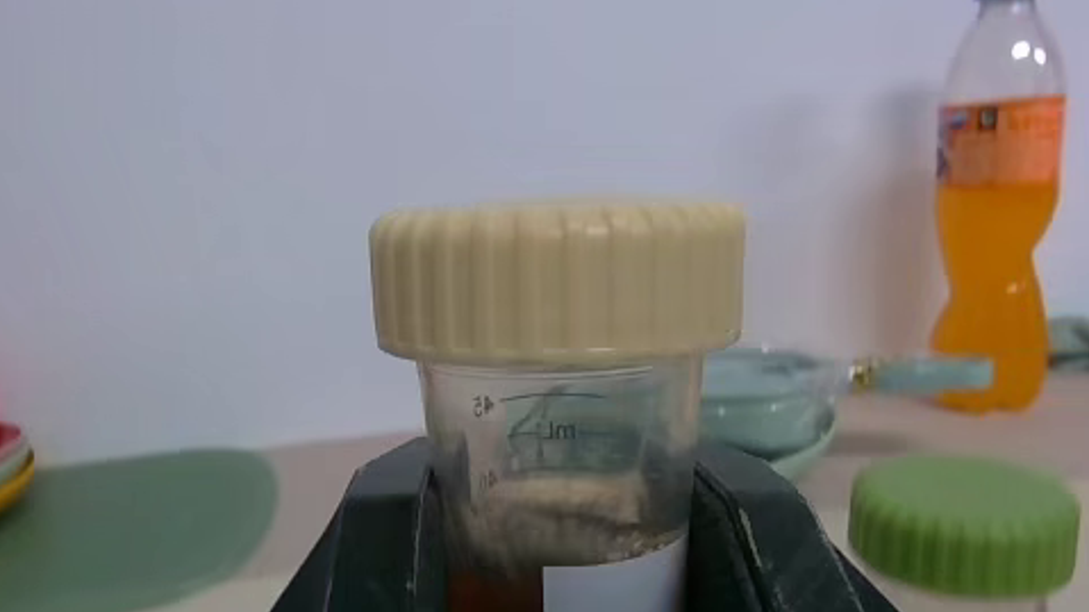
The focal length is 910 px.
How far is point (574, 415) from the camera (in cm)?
7.4
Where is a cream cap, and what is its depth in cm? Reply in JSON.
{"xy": [558, 280], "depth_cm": 7.0}
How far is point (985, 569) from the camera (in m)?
0.135
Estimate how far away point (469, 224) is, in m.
0.072
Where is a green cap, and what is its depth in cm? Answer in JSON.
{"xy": [962, 526], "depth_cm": 13.7}
